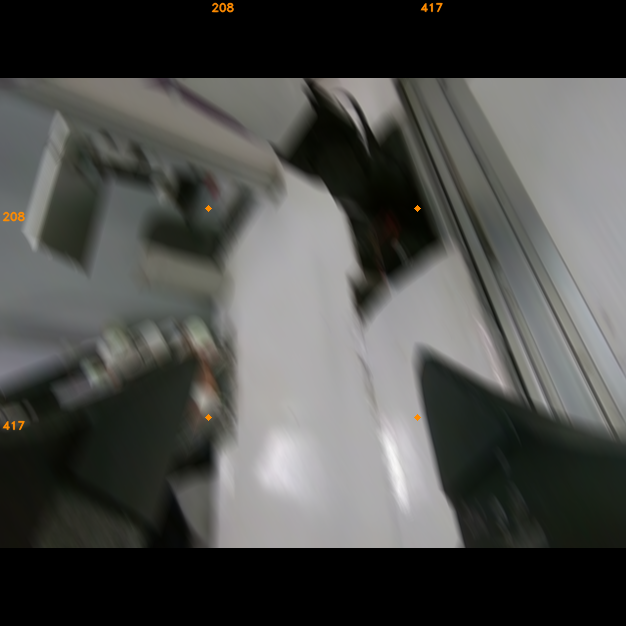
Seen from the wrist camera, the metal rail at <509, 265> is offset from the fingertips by 6.0 inches to the right.
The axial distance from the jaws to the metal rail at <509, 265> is 5.6 inches.
